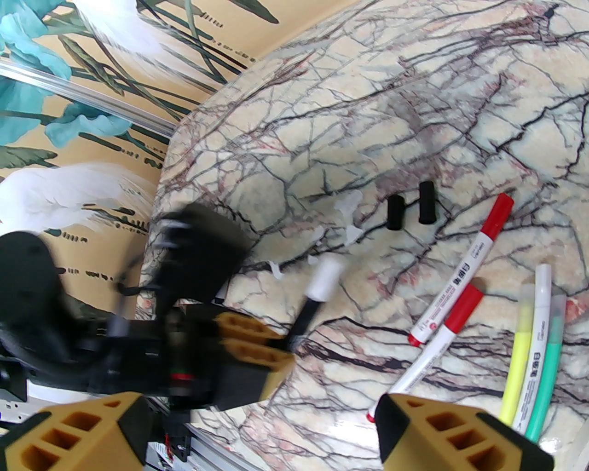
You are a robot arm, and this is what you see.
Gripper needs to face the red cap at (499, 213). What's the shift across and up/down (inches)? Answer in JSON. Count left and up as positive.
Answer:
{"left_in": -7.1, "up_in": 0.7}
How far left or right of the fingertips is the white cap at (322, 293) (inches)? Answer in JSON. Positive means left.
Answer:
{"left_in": -1.4}
